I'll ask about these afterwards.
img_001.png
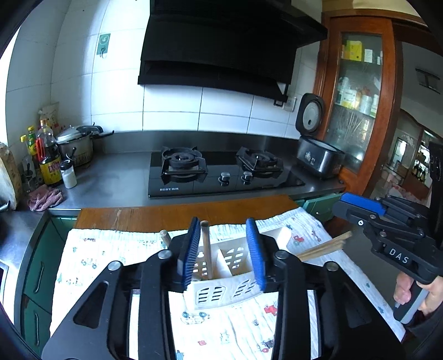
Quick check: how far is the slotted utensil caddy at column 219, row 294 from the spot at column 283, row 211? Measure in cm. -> Approximately 42.2 cm.
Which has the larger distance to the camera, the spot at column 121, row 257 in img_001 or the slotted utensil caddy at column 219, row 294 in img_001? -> The spot at column 121, row 257 in img_001.
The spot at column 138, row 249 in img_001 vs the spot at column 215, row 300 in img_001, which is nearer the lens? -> The spot at column 215, row 300 in img_001.
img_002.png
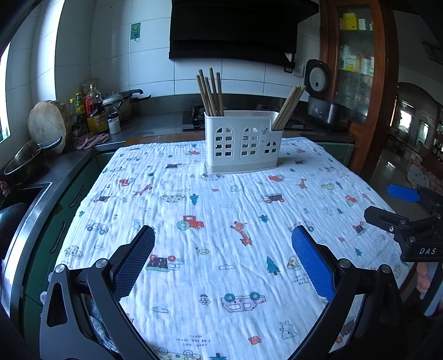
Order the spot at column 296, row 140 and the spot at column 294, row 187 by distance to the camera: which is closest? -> The spot at column 294, row 187.
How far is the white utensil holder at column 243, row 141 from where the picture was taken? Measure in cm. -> Approximately 38.4 cm.
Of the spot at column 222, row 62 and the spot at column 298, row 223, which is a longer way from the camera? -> The spot at column 222, row 62.
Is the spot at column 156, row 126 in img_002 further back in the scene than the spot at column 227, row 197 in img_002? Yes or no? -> Yes.
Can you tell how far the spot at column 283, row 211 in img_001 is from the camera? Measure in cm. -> Approximately 57.7 cm.
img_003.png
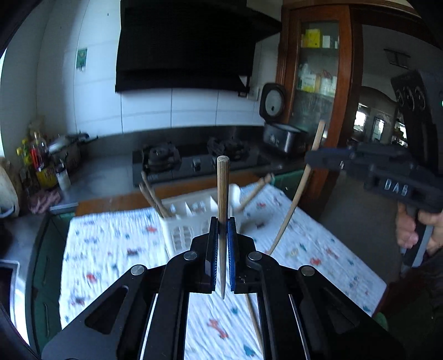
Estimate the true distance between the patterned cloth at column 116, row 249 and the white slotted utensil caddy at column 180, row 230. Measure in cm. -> Approximately 21.5 cm.
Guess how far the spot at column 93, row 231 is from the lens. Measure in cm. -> Approximately 38.5 cm.
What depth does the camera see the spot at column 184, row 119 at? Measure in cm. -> Approximately 108.8 cm.
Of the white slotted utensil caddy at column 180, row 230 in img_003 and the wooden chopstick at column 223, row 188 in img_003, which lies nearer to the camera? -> The wooden chopstick.
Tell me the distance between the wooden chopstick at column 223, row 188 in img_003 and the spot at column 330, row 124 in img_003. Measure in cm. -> Approximately 115.4 cm.
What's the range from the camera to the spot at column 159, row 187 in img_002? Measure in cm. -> Approximately 36.6 cm.
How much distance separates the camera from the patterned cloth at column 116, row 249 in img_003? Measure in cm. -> Approximately 35.5 cm.
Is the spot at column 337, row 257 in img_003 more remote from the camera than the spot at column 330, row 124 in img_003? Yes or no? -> No.
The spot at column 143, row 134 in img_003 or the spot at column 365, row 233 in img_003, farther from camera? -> The spot at column 365, row 233 in img_003.
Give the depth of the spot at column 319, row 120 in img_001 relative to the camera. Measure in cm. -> Approximately 104.1 cm.
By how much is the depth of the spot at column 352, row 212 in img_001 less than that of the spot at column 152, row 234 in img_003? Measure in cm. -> 28.9 cm.
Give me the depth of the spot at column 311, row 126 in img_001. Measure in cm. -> Approximately 104.6 cm.
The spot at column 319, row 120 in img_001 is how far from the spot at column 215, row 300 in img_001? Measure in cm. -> Approximately 124.0 cm.
